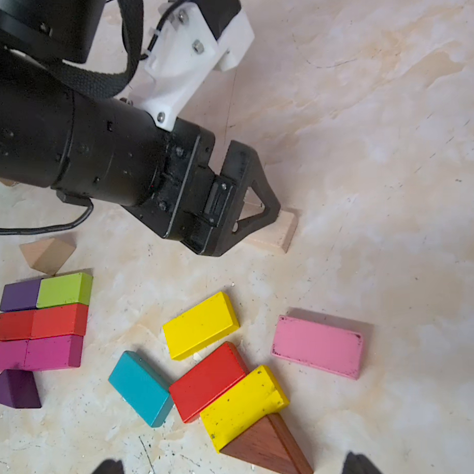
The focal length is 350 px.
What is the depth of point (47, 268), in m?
0.386
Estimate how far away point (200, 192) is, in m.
0.226
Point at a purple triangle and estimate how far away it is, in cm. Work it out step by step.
Location: (10, 389)
Opposite edges: (10, 369), (10, 407)
Size in pixels = 407 - 369 = 38 px
True size ~ 3.5 cm
Depth = focal length * true size / size in pixels = 350 * 3.5 / 38 = 32.2 cm
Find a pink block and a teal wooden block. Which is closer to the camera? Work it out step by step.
Pink block: at (321, 346), depth ~ 24.7 cm
Teal wooden block: at (141, 385), depth ~ 29.4 cm
Comparison: 24.7 < 29.4
Answer: pink block
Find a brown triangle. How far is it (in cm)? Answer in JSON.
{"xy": [266, 446], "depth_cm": 22.7}
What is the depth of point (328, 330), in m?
0.248
